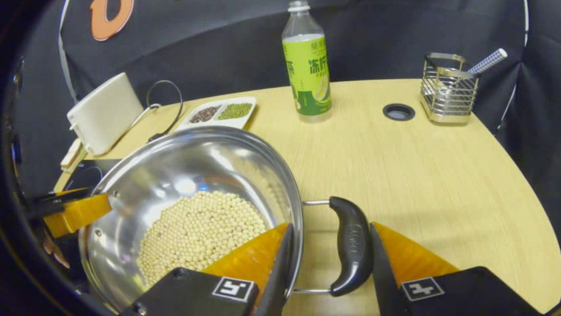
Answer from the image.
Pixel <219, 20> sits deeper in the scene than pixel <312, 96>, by seventeen centimetres.
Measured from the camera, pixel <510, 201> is fourteen centimetres away.
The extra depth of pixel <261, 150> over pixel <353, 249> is nine centimetres.
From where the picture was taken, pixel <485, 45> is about thirty-four centimetres away.
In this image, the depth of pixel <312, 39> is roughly twenty-five centimetres.
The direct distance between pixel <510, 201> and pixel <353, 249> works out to twenty-one centimetres.
